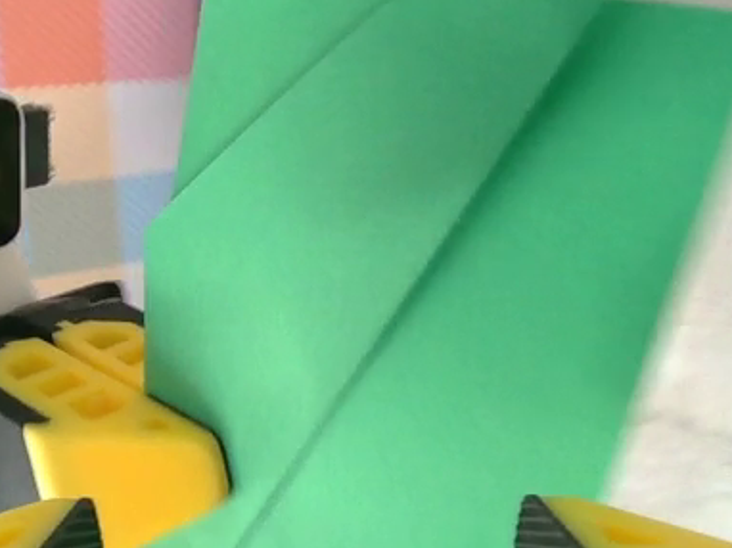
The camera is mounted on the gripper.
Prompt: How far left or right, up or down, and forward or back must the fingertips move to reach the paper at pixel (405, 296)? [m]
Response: 0.017 m right, 0.010 m up and 0.042 m forward.

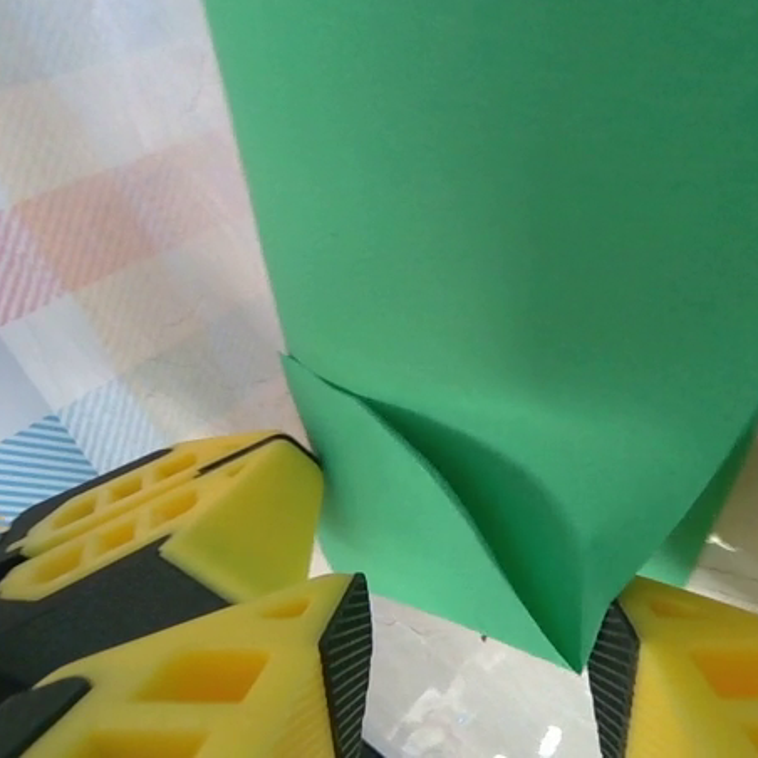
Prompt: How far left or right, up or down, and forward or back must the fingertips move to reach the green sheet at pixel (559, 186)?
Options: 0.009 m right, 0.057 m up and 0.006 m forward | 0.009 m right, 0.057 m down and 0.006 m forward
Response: 0.009 m right, 0.057 m up and 0.006 m forward

